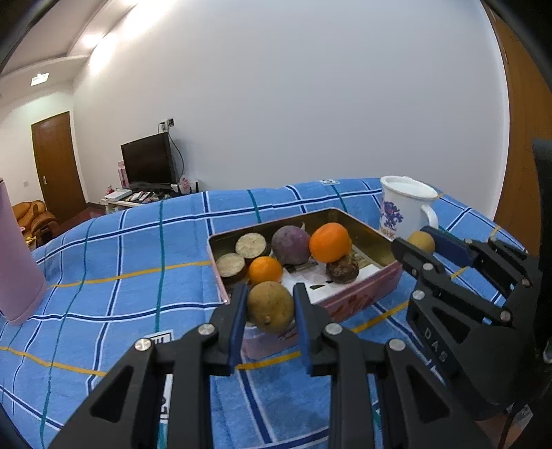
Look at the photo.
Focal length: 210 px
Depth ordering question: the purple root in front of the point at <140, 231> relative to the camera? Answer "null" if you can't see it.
Yes.
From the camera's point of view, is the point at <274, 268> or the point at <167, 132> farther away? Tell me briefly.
The point at <167, 132> is deeper.
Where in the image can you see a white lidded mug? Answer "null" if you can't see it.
<407, 207>
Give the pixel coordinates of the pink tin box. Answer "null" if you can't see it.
<362, 294>
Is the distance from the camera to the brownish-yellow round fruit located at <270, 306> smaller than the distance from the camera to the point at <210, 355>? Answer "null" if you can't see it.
No.
